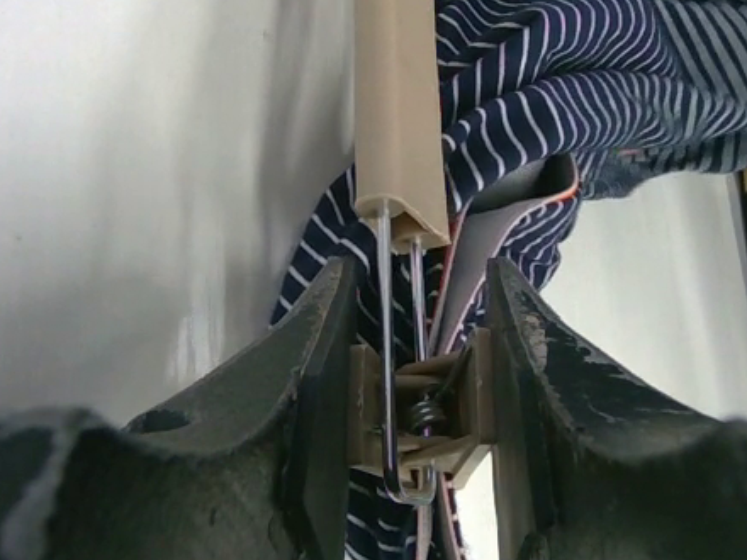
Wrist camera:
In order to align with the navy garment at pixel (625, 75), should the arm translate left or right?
Confirmed: right.
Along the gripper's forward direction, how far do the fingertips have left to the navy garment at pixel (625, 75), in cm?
9.3 centimeters.
